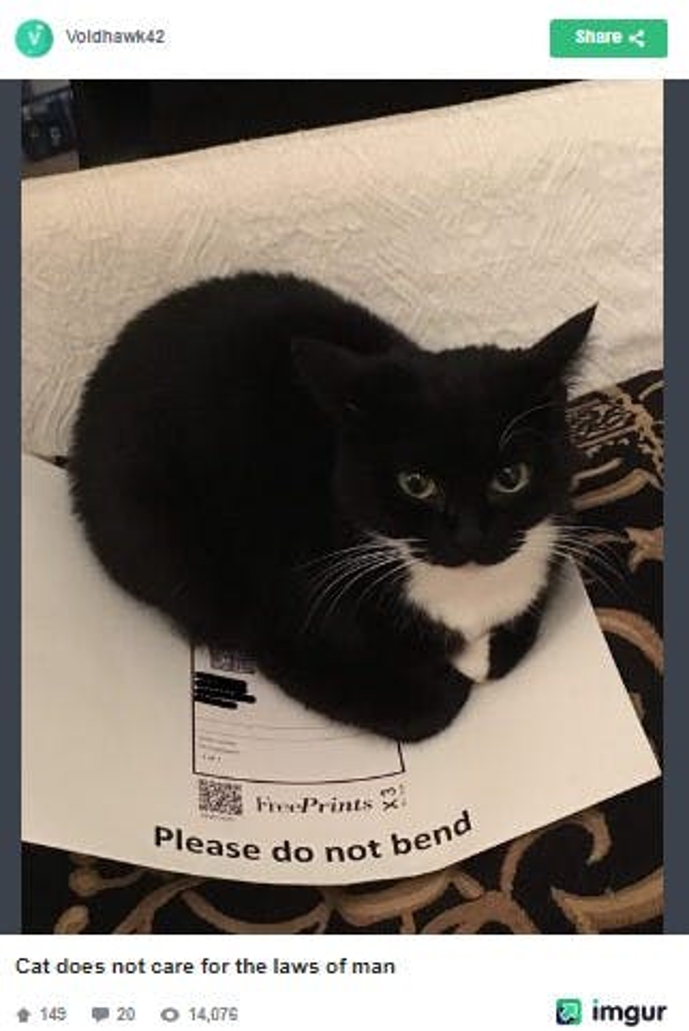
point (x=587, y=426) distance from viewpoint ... 0.91 m
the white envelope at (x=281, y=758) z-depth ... 0.80 m
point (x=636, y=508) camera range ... 0.86 m
